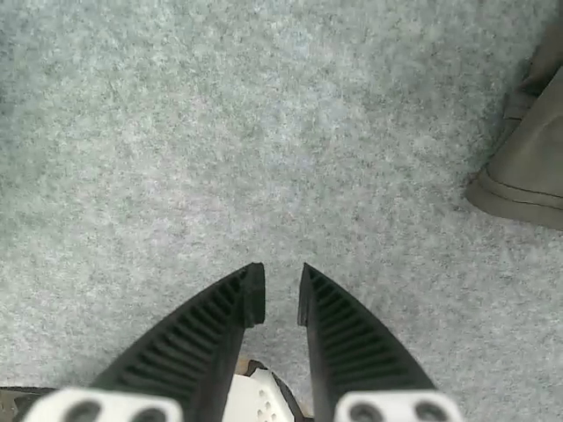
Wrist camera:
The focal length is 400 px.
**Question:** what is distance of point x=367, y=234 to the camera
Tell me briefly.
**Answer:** The camera is separated from point x=367, y=234 by 23.2 cm.

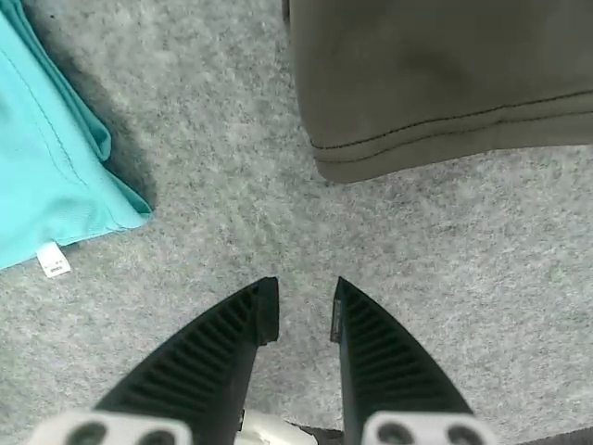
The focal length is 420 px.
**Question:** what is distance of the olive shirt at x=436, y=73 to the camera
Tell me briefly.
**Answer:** The camera is separated from the olive shirt at x=436, y=73 by 14.0 cm.

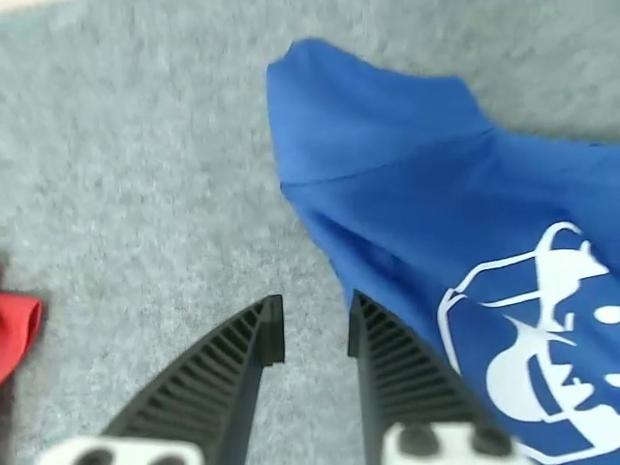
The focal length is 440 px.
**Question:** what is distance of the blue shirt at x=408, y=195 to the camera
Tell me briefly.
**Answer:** The camera is separated from the blue shirt at x=408, y=195 by 24.2 cm.

